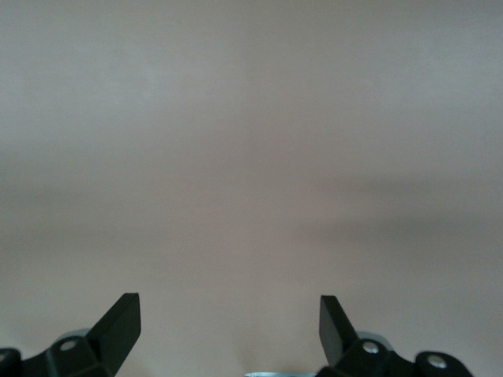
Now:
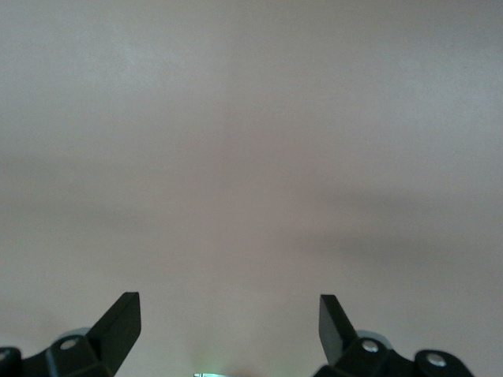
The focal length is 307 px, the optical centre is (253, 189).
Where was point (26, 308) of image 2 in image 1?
[79, 327]
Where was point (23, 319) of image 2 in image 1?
hidden
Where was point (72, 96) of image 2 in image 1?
[100, 121]
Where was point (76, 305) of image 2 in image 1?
hidden
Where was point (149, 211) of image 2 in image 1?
[184, 221]
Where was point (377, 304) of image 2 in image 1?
[418, 286]
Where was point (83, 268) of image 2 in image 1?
[127, 283]
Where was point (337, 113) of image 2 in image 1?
[356, 102]
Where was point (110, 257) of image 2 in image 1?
[152, 270]
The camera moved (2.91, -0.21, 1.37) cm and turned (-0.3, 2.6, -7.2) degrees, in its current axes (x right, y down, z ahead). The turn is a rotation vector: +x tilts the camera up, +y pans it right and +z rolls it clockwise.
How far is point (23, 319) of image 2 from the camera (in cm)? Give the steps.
Same point in image 1: hidden, so can't triangulate
Depth by eye ≈ 64.0 cm
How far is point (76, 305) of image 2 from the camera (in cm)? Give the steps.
Same point in image 1: hidden, so can't triangulate
Depth by eye ≈ 62.8 cm
